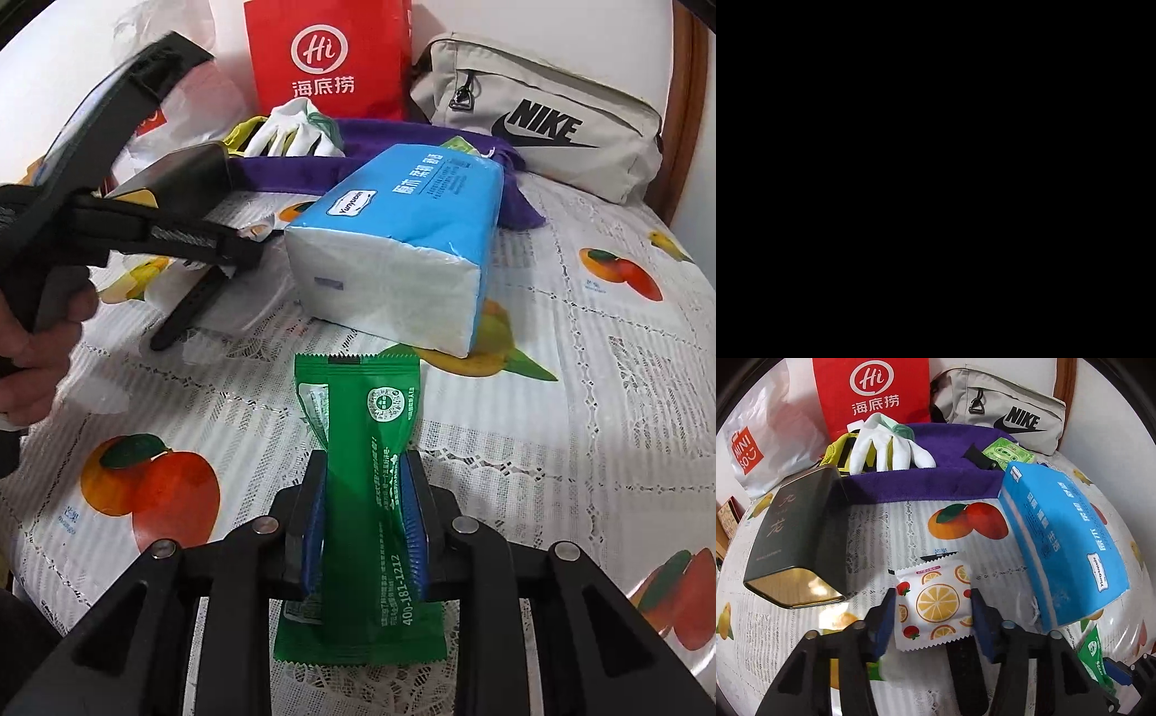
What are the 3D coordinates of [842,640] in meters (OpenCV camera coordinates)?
(-0.043, 0.043, 0.062)

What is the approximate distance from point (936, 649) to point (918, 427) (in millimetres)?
356

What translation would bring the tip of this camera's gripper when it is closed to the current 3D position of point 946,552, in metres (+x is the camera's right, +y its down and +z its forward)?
(0.012, -0.032, 0.018)

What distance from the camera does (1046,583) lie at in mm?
105

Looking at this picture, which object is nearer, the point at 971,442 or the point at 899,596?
the point at 899,596

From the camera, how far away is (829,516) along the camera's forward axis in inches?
4.43

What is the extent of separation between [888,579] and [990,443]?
31.3 centimetres

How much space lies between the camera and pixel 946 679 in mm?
90

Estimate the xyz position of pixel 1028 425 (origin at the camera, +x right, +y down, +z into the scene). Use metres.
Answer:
(0.213, -0.275, 0.256)

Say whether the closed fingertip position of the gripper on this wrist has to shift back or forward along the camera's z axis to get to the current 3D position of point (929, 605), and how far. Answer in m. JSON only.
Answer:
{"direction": "back", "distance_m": 0.022}

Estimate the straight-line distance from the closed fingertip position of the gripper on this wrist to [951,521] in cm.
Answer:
7.5

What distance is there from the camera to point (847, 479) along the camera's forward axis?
0.153 meters

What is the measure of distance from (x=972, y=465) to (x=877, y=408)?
231mm

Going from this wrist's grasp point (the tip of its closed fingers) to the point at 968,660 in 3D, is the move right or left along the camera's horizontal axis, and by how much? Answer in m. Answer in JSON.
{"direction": "right", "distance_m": 0.024}

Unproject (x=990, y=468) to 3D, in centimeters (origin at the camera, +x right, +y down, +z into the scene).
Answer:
(7.9, -11.2, 20.5)

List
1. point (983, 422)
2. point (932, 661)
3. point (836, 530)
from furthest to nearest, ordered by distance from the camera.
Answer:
point (983, 422), point (836, 530), point (932, 661)

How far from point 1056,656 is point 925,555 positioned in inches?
4.84

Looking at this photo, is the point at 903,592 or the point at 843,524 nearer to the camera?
the point at 903,592

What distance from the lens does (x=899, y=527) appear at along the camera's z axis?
16.2 centimetres

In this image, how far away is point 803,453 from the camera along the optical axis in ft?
0.728

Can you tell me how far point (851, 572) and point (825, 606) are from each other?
0.039 metres

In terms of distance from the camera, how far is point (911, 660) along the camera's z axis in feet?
0.321

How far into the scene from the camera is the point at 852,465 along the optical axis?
0.165 meters

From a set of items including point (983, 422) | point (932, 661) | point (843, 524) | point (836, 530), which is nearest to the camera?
point (932, 661)

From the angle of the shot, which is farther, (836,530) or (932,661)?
(836,530)

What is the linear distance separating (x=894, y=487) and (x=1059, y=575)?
6.69 inches

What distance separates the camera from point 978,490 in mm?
178
